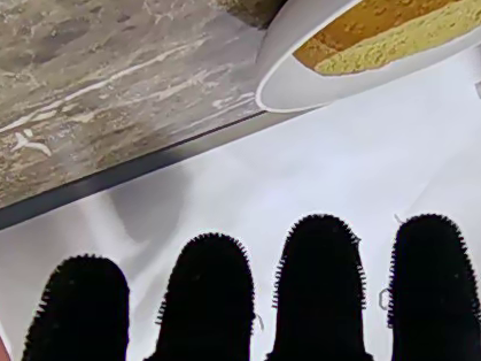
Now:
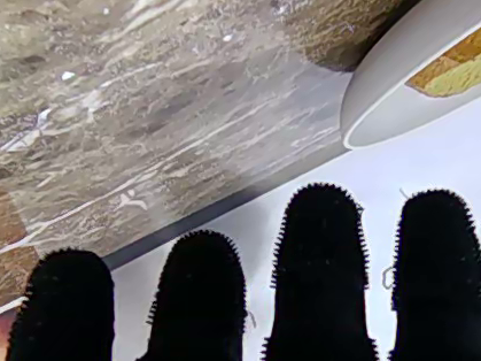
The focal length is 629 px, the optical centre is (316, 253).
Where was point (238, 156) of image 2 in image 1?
[151, 109]
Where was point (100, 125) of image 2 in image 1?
out of view
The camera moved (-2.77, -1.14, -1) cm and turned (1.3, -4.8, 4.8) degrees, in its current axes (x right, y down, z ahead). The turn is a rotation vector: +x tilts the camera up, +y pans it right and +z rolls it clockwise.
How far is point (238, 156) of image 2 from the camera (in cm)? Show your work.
Same point in image 1: (151, 109)
Lens distortion: small
Corrected for the turn = (151, 109) rotated by (-1.3, 4.8, -4.8) degrees = (196, 138)
Parallax in x = 196 − 238 = -42 px
Pixels from centre = 196 − 316 = -120 px
Depth = (focal length × move right − pixels from centre × move ahead) ÷ parallax = (629 × (-2.77) − (-120) × (-1)) ÷ (-42) = (-1742.33 − 120) ÷ (-42) = -1862.33 ÷ (-42) = 44.3 cm
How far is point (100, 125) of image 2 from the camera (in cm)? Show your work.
Same point in image 1: out of view, so can't triangulate
Depth ≈ 27.0 cm
